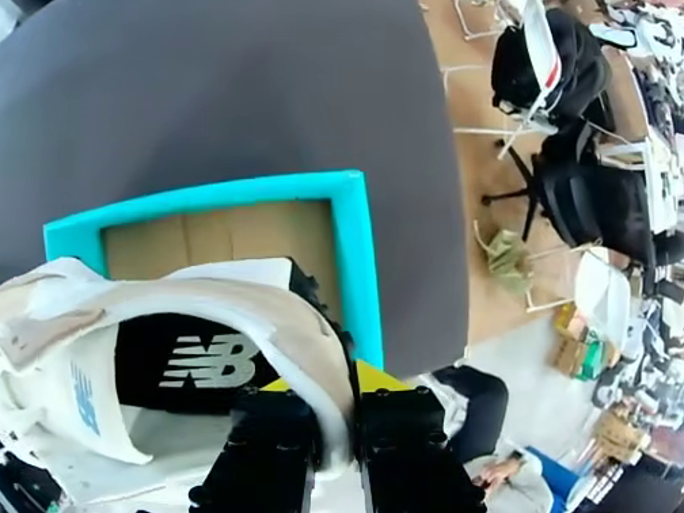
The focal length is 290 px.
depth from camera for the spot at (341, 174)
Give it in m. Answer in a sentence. Seen from the camera, the spot at (341, 174) lies at a depth of 0.269 metres.
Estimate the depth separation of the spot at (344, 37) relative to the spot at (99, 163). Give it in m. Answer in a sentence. The spot at (344, 37) is more remote from the camera than the spot at (99, 163) by 0.074 metres.
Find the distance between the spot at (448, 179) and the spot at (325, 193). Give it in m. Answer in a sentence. The spot at (448, 179) and the spot at (325, 193) sit about 0.234 metres from each other.
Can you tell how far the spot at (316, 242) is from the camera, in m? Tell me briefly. The depth of the spot at (316, 242) is 0.406 metres.
